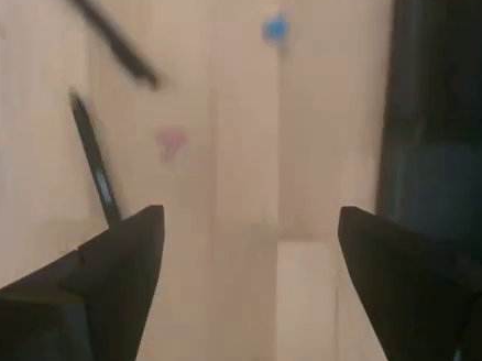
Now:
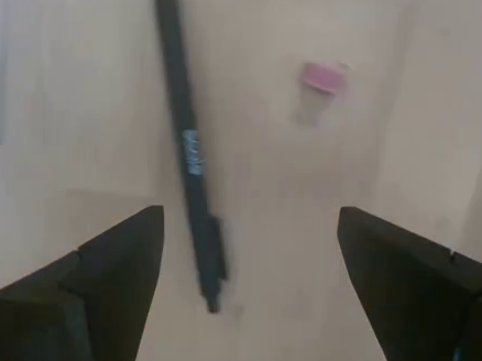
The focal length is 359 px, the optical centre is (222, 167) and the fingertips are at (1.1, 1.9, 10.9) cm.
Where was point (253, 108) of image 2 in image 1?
[137, 159]
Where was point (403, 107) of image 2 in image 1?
[223, 147]
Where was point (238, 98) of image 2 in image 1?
[127, 155]
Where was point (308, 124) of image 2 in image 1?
[170, 165]
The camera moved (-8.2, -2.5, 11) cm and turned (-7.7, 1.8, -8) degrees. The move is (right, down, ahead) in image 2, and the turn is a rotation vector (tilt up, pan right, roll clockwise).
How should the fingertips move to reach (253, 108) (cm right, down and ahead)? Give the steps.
Same point in image 1: (137, 159)
Lens distortion: small
Without the rotation = (137, 159) rotated by (7.7, -1.8, 8) degrees = (129, 97)
Parallax in x = 129 - 253 = -124 px
Pixels from centre = 129 - 222 = -93 px
Depth = (focal length × move right - pixels from centre × move ahead) / parallax = (359 × (-8.2) - (-93) × 11) / (-124) = (-2943.8 - (-1023)) / (-124) = -1920.8 / (-124) = 15.5 cm
Right of the camera = (x - centre x) × depth / focal length = (253 - 222) × 15.5 / 359 = 1.3 cm
Down from the camera = (y - centre y) × depth / focal length = (108 - 167) × 15.5 / 359 = -2.5 cm
From the fingertips = (right, down, depth) - fingertips = (1.3, -2.5, 15.5) - (1.1, 1.9, 10.9) = (0.2, -4.4, 4.6) cm
Between the fingers? no
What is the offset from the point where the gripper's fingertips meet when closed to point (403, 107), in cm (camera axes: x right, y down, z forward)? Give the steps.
Same point in image 1: (223, 147)
Lens distortion: small
Without the rotation = (223, 147) rotated by (7.7, -1.8, 8) degrees = (218, 98)
Parallax in x = 218 - 403 = -185 px
Pixels from centre = 218 - 222 = -4 px
Depth = (focal length × move right - pixels from centre × move ahead) / parallax = (359 × (-8.2) - (-4) × 11) / (-185) = (-2943.8 - (-44)) / (-185) = -2899.8 / (-185) = 15.7 cm
Right of the camera = (x - centre x) × depth / focal length = (403 - 222) × 15.7 / 359 = 7.9 cm
Down from the camera = (y - centre y) × depth / focal length = (107 - 167) × 15.7 / 359 = -2.6 cm
From the fingertips = (right, down, depth) - fingertips = (7.9, -2.6, 15.7) - (1.1, 1.9, 10.9) = (6.8, -4.5, 4.8) cm
Between the fingers? no
